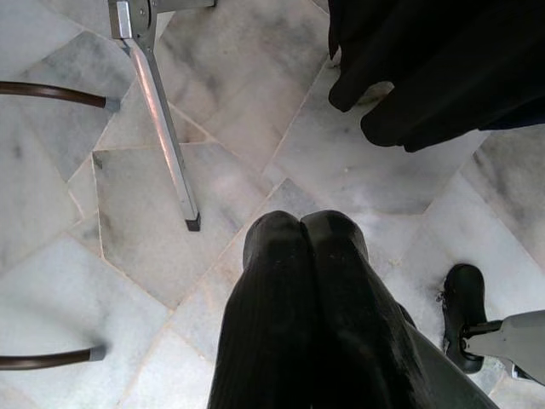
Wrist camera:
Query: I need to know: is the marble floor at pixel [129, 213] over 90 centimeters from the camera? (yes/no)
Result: no
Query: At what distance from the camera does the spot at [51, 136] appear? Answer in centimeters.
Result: 67.8
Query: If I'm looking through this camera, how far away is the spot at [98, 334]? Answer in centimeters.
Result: 65.2
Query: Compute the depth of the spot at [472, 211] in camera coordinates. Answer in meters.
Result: 0.669
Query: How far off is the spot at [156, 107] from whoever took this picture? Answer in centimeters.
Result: 42.8
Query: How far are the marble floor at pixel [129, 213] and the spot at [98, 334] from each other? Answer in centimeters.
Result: 23.4
